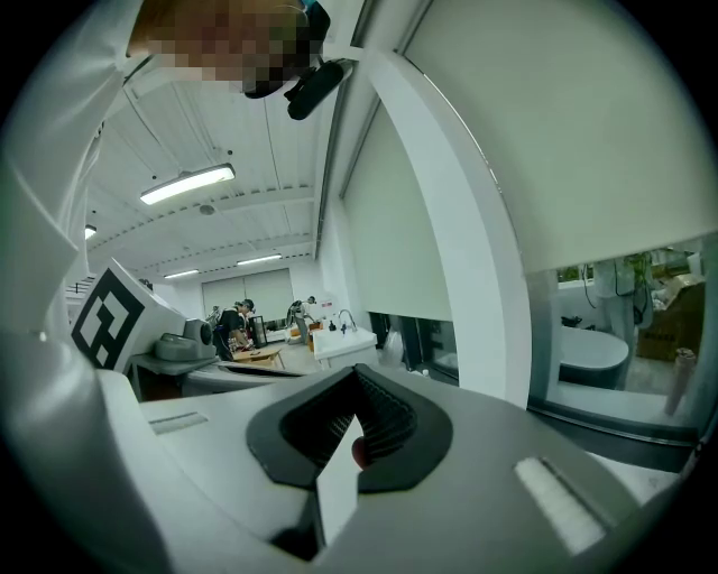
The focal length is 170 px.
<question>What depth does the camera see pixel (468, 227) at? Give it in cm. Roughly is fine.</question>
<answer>Roughly 45 centimetres.</answer>
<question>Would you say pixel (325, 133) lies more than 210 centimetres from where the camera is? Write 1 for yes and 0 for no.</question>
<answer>0</answer>
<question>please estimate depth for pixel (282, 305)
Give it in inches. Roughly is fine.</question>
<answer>Roughly 156 inches.</answer>
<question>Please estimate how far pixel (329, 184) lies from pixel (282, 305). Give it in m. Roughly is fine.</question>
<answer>Roughly 3.07 metres.</answer>
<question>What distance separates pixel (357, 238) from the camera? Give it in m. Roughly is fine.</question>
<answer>Roughly 1.87 metres.</answer>
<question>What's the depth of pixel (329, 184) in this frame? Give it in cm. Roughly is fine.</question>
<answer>Roughly 202 centimetres.</answer>
